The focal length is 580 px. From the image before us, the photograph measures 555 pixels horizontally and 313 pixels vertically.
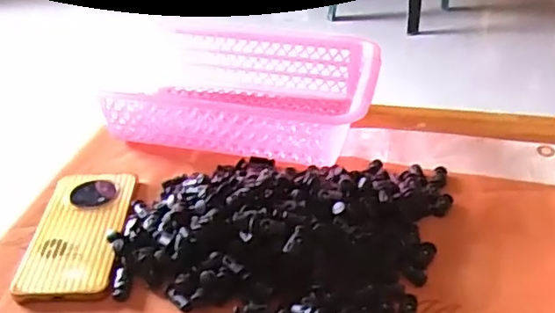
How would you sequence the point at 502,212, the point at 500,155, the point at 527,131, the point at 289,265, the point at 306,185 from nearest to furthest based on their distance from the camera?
the point at 289,265
the point at 306,185
the point at 502,212
the point at 500,155
the point at 527,131

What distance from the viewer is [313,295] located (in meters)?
0.441

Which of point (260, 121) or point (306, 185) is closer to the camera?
point (306, 185)

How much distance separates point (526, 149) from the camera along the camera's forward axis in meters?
0.617

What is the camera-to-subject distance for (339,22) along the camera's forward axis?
6.950ft

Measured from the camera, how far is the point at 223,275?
45.4 centimetres

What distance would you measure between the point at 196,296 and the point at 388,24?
1.793 meters

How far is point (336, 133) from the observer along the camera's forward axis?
0.605 m

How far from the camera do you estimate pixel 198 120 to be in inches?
23.48

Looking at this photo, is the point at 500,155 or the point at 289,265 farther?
the point at 500,155

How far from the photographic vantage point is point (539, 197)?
1.850 feet

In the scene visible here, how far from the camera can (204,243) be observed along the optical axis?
1.539ft

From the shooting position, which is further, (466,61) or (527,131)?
(466,61)

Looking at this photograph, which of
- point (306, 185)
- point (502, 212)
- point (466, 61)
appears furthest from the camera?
point (466, 61)

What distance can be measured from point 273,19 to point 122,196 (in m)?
2.000

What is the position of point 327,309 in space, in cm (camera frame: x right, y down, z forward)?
(3.7, 11.4, 43.2)

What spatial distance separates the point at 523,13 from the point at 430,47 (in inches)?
24.05

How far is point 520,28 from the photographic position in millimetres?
2495

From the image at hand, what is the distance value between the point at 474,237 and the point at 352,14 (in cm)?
179.9

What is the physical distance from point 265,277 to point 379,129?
27.4cm

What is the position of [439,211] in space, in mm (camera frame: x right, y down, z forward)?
(151, 51, 540)

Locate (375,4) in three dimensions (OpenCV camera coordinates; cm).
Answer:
(37.1, -57.4, 219.5)

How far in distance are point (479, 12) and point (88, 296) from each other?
2.376 meters
